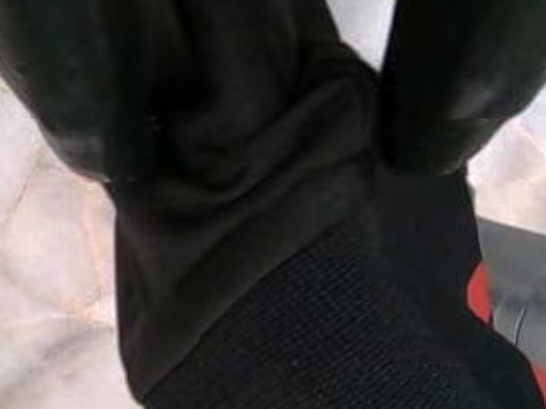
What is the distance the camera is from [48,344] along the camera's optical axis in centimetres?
94.6

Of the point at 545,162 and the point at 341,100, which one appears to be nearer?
the point at 341,100

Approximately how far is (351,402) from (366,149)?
0.03 meters

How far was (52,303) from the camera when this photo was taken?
0.92 metres

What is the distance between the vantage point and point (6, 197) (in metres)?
0.86

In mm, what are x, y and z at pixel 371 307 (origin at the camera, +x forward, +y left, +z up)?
(88, -12, -13)

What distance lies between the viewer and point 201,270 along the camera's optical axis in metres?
0.09

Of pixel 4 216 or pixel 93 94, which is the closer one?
pixel 93 94

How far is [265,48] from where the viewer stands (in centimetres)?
8.6

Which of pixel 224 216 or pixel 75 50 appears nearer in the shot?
pixel 75 50

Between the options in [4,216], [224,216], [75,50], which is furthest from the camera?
[4,216]

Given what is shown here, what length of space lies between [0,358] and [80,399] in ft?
0.43

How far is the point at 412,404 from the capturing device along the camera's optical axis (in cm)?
8.8

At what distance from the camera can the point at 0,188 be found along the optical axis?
0.86m

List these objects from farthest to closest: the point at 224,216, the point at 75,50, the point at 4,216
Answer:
the point at 4,216, the point at 224,216, the point at 75,50

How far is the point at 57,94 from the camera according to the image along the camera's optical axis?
0.223 ft

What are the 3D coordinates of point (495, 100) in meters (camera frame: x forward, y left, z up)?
(0.077, -0.023, 0.011)

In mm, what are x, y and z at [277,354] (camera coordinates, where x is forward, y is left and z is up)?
(87, 0, -19)

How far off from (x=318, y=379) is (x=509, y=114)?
1.48 inches

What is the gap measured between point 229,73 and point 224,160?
0.034 ft

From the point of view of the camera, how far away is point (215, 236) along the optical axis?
88mm

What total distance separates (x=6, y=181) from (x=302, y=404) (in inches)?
33.12

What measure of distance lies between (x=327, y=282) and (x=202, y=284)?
0.01 m
